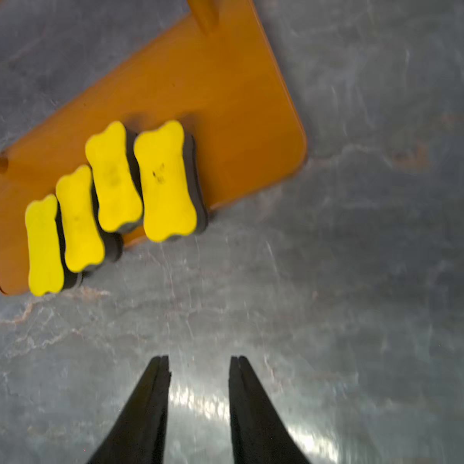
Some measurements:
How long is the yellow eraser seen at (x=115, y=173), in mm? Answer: Roughly 70 mm.
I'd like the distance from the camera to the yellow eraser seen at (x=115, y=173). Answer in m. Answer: Roughly 0.182 m.
